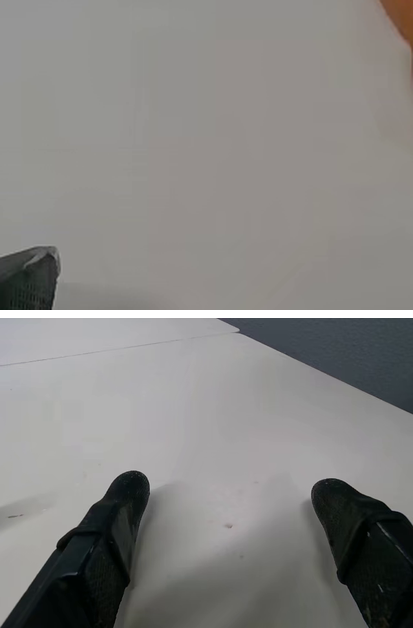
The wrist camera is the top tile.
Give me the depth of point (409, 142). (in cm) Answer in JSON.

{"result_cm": 12.5}

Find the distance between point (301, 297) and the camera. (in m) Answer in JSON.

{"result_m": 0.106}

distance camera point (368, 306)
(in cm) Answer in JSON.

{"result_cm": 10.3}

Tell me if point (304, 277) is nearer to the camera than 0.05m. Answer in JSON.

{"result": false}

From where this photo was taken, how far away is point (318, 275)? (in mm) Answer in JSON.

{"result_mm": 108}

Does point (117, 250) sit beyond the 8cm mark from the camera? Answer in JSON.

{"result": true}

